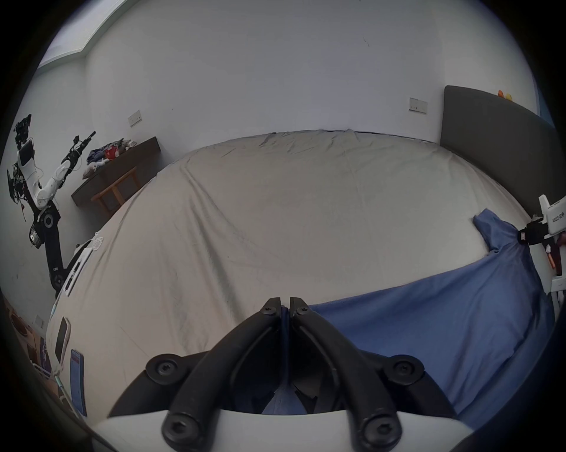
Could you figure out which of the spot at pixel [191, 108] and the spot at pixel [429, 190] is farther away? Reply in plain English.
The spot at pixel [191, 108] sits farther back.

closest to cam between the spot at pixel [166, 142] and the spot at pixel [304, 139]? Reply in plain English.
It looks like the spot at pixel [304, 139] is nearer.

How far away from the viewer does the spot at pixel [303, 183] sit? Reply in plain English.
16.6 in from the camera.

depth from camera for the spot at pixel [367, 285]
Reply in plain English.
Maybe 7.8 in.

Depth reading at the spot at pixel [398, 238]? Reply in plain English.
9.7 in, roughly.

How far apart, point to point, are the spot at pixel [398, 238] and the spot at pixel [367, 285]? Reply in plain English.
Approximately 4.6 in.

